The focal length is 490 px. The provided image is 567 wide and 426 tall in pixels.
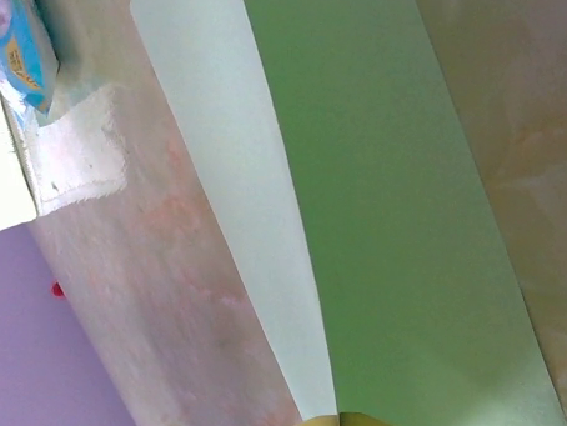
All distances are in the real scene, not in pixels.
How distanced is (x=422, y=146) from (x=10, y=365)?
0.735 metres

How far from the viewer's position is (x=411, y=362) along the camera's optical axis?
0.360ft

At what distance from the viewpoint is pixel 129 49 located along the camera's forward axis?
0.565 ft

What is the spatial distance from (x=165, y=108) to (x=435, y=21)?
0.111 metres

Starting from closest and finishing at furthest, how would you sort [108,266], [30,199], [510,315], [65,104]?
[510,315] < [65,104] < [108,266] < [30,199]

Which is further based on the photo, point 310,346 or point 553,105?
point 310,346

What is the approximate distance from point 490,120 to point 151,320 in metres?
0.280

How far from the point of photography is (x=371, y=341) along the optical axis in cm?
11.9

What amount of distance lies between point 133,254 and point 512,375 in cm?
23.3

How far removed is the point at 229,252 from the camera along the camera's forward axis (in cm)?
17.4

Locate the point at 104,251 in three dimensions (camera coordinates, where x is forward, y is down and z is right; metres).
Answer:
(0.342, 0.027, -0.121)

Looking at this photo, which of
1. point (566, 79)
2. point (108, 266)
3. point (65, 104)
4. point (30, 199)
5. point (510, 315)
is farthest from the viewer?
point (30, 199)

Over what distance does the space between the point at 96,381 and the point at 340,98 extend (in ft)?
2.374

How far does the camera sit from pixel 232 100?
0.131 m

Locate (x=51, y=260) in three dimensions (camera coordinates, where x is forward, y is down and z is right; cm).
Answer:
(60.9, 5.8, -27.7)

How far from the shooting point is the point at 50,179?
1.272 ft

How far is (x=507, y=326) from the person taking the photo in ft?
0.277

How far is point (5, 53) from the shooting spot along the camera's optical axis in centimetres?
22.2

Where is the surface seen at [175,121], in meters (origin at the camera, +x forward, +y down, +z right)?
(0.166, -0.030, -0.035)

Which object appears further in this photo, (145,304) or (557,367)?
(145,304)

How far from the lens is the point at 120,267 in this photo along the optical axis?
1.052 ft

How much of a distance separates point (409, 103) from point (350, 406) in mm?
94

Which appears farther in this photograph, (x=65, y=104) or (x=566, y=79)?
(x=65, y=104)
